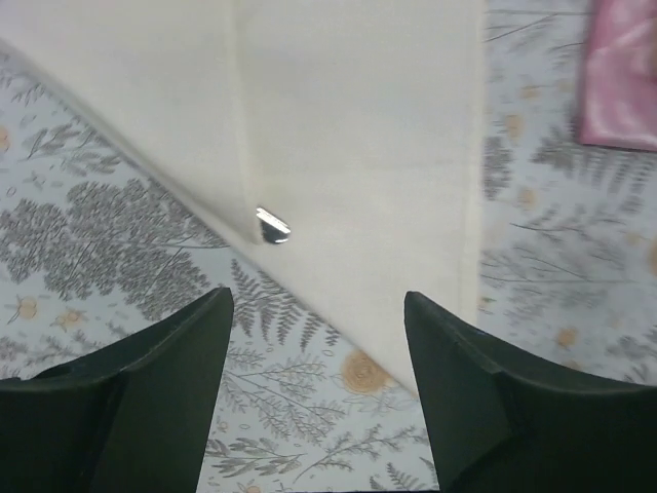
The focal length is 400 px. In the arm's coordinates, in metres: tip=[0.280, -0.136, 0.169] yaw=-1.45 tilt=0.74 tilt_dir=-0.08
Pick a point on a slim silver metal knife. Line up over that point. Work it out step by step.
Slim silver metal knife: at (272, 226)
Where the gripper would land: (282, 243)
Error right in the picture ≈ -0.007 m
Error up in the picture ≈ 0.012 m
Picture right, in the arm's axes = (cos(yaw), sin(yaw)) = (cos(-1.45), sin(-1.45)) = (0.121, -0.993)
Picture up, in the arm's axes = (-sin(yaw), cos(yaw)) = (0.993, 0.121)
Move = error right · picture right + error up · picture up = -0.007 · (0.121, -0.993) + 0.012 · (0.993, 0.121) = (0.011, 0.008) m
Target = tip + move = (0.280, -0.136) + (0.011, 0.008) = (0.291, -0.128) m
Length of the move = √(0.011² + 0.008²) = 0.014 m
Lined up before the move (within 0.02 m)? 0.014 < 0.02, so yes
